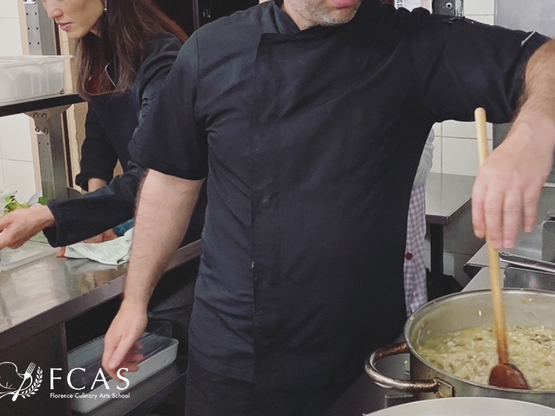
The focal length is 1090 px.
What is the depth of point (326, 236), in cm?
205.8
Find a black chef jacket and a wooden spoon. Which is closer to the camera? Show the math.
Black chef jacket: pixel (315, 174), depth ~ 205.6 cm
Wooden spoon: pixel (504, 364), depth ~ 170.5 cm
Compare the depths: 170.5 < 205.6
Answer: wooden spoon
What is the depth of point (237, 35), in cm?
212.4
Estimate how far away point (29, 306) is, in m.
2.489
